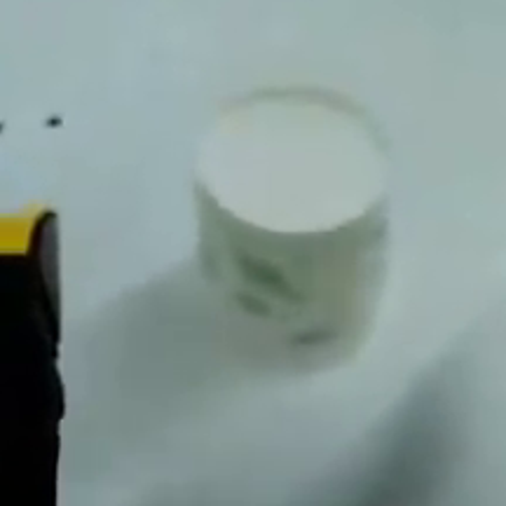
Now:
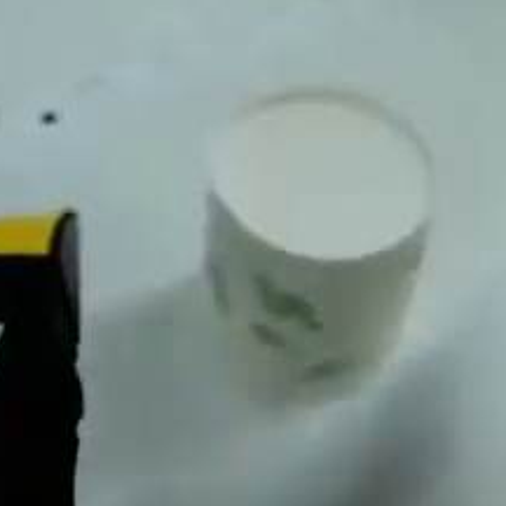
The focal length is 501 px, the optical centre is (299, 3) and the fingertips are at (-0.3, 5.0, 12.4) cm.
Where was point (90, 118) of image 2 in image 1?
[87, 122]
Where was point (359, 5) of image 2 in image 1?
[344, 3]
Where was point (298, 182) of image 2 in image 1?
[270, 169]
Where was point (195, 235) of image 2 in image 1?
[188, 224]
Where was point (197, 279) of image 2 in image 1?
[192, 265]
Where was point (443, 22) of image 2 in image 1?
[425, 14]
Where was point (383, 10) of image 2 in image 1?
[366, 6]
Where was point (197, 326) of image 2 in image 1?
[193, 310]
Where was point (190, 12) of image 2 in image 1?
[181, 16]
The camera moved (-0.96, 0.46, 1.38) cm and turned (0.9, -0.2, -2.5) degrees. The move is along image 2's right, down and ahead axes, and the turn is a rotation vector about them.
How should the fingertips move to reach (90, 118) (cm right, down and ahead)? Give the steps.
In image 1: (87, 122)
Lens distortion: too large to triangulate
Depth ≈ 22.9 cm
Right of the camera ≈ -10.4 cm
Down from the camera ≈ 5.7 cm
From the fingertips = (right, down, depth) - fingertips = (-10.4, 5.7, 22.9) - (-0.3, 5.0, 12.4) = (-10.1, 0.7, 10.5) cm
Is that point where the fingertips would close? no
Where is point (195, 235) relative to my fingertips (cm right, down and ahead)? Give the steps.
In image 1: (188, 224)
Lens distortion: too large to triangulate
Depth ≈ 17.8 cm
Right of the camera ≈ -4.1 cm
Down from the camera ≈ 9.1 cm
From the fingertips = (right, down, depth) - fingertips = (-4.1, 9.1, 17.8) - (-0.3, 5.0, 12.4) = (-3.8, 4.1, 5.4) cm
Is that point where the fingertips would close? no
